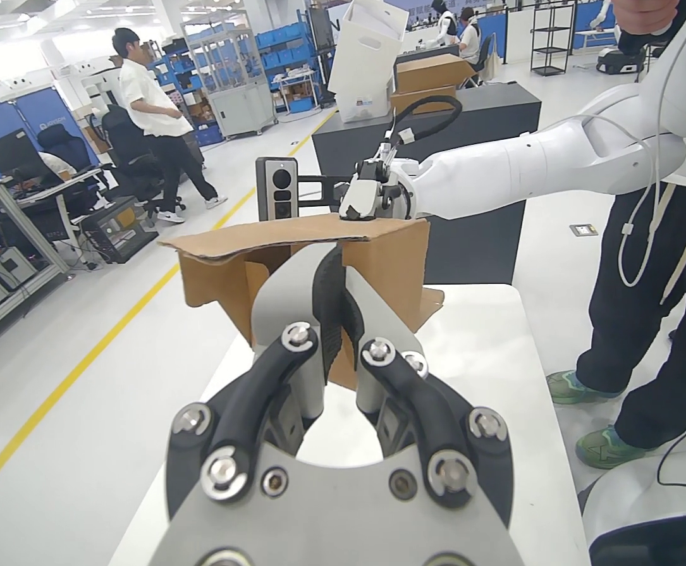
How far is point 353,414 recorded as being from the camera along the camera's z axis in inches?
19.28

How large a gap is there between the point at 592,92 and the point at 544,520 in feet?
17.50

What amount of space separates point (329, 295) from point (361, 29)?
1112 mm

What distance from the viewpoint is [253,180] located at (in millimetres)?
3477

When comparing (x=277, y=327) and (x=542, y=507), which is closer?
(x=277, y=327)

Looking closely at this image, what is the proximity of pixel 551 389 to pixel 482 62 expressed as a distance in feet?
16.09

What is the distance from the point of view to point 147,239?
2734 mm

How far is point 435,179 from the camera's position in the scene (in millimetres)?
353

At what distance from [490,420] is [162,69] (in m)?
6.88

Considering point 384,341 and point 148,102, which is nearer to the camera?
point 384,341

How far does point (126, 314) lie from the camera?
1953 mm

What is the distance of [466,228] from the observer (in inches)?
45.66

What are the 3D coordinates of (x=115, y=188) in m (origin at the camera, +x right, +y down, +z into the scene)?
(-2.220, -0.915, 2.793)

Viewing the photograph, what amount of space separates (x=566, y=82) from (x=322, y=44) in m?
4.16

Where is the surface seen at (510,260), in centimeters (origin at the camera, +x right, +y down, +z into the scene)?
(67.6, -9.2, 121.3)

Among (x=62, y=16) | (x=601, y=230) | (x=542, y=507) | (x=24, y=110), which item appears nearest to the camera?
(x=542, y=507)

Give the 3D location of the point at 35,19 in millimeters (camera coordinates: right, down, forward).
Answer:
(-5497, -4685, 4454)

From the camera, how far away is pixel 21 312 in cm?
226.8

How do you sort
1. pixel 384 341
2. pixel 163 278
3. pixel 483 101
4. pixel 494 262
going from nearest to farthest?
pixel 384 341 → pixel 483 101 → pixel 494 262 → pixel 163 278

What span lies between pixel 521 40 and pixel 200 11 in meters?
6.13

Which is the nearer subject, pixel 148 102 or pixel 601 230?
pixel 601 230

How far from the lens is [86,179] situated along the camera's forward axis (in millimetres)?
2535

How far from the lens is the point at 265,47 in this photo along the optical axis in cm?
529.2
